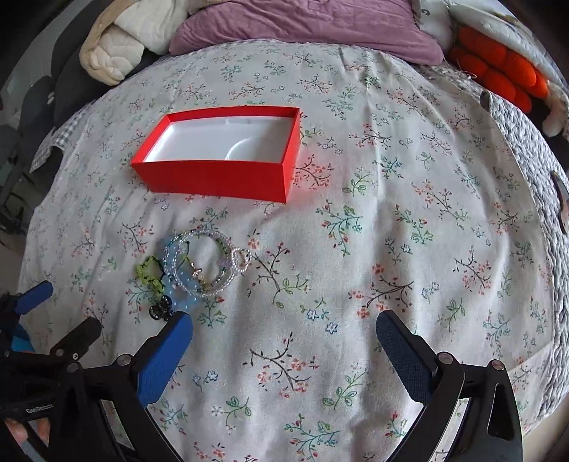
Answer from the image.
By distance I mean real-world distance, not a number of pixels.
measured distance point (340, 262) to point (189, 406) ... 7.4 in.
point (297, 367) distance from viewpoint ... 6.1 in.
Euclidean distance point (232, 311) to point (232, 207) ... 4.1 in.
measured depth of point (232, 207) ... 8.5 in.
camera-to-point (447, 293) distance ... 6.5 in.
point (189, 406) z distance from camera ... 5.5 in.
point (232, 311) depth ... 6.9 in.
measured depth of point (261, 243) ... 7.8 in.
